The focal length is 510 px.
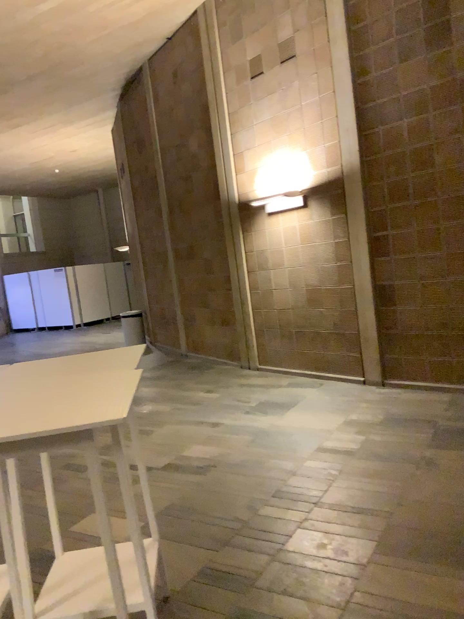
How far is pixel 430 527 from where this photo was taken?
2684 millimetres

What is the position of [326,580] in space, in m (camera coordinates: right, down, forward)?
(0.44, 1.27, 2.35)

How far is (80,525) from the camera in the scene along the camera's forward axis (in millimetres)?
2838

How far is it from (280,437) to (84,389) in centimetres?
294

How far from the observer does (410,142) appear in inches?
191

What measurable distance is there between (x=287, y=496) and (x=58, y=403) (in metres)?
2.18

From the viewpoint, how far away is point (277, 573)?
245cm

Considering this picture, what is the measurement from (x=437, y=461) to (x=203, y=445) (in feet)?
5.99

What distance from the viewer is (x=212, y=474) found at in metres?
3.67

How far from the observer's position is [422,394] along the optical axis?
4910mm

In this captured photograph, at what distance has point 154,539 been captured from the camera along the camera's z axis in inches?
86.7

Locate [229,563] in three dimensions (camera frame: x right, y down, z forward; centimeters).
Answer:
(-1, 131, 258)

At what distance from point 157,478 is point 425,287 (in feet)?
9.95

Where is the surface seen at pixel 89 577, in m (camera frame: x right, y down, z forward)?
(-0.57, 1.11, 2.07)

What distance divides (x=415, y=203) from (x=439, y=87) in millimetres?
1028

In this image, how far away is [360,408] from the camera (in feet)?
15.4

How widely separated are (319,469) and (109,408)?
2.55 meters

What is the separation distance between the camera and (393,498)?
3.02m
